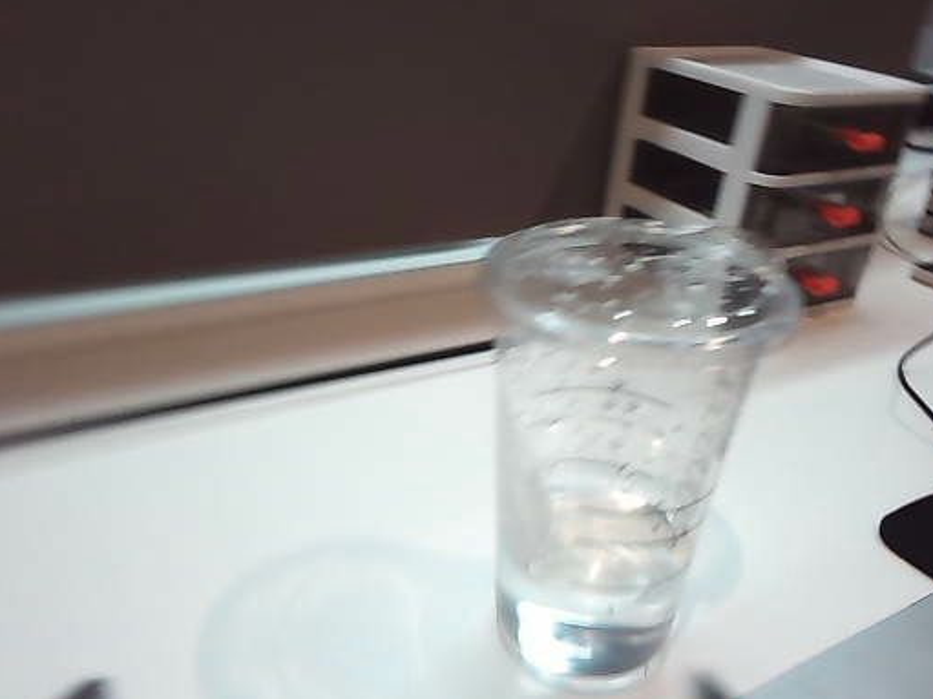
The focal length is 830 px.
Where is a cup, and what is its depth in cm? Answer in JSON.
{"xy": [630, 449], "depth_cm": 23.6}
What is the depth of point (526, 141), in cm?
60.4
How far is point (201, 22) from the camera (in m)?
0.472
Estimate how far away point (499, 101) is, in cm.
57.9
